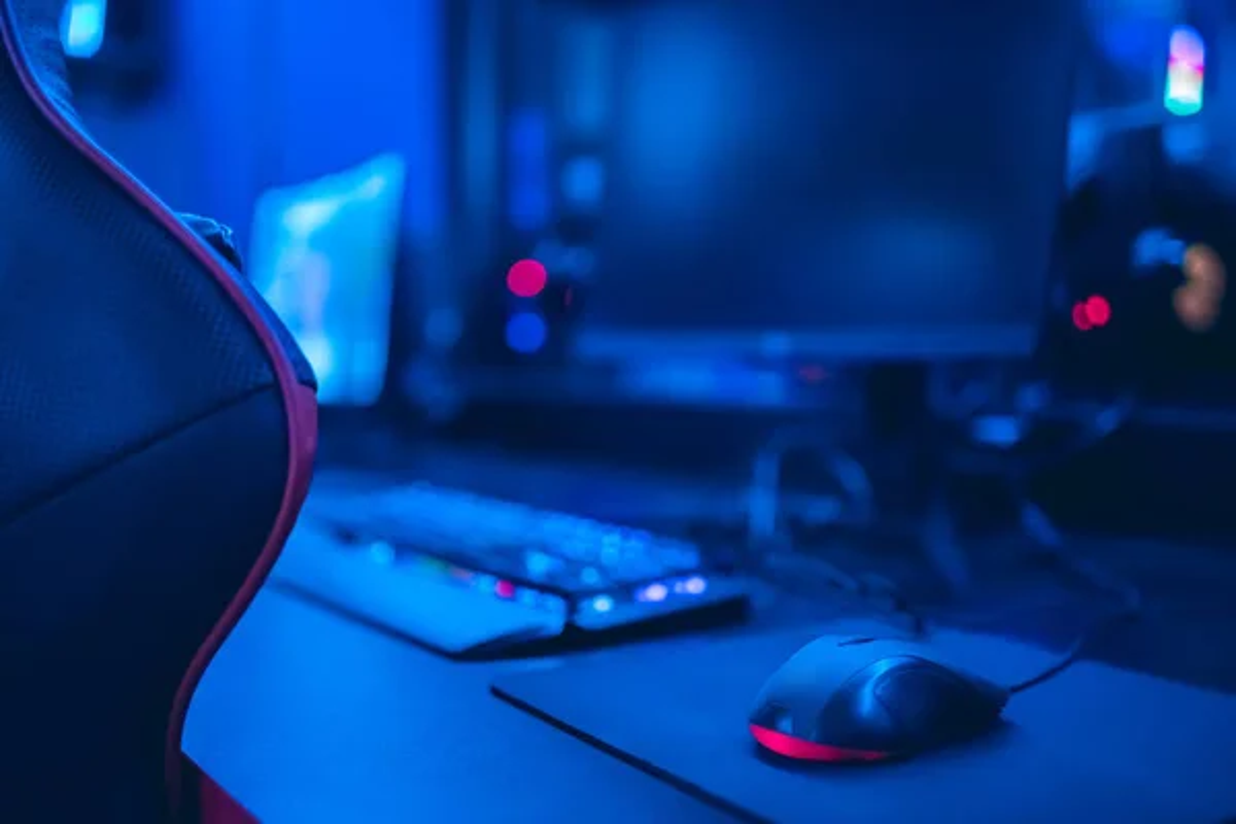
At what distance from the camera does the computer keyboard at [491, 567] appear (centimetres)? Roughly 103.8 centimetres.
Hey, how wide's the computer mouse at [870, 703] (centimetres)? Roughly 5.7 centimetres.
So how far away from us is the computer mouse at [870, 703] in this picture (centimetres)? Roughly 77.3 centimetres.
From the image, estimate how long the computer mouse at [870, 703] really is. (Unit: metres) Roughly 0.119 metres.
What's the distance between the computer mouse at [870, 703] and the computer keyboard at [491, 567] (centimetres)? Roughly 33.1 centimetres.
